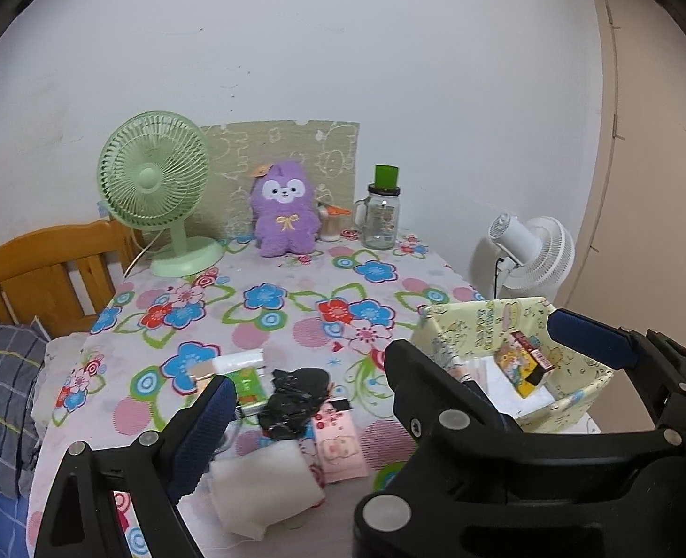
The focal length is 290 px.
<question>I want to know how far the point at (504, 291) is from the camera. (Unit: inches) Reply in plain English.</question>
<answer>Seen from the camera, the point at (504, 291) lies at a depth of 32.0 inches.</answer>
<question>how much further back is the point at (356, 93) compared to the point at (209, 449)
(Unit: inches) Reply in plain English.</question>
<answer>Relative to the point at (209, 449), the point at (356, 93) is further back by 20.5 inches.</answer>
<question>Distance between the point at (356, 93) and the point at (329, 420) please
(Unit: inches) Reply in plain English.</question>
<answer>The 3D distance between the point at (356, 93) and the point at (329, 420) comes to 26.8 inches.</answer>
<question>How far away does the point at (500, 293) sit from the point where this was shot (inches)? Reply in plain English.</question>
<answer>The point at (500, 293) appears at a camera distance of 32.4 inches.</answer>
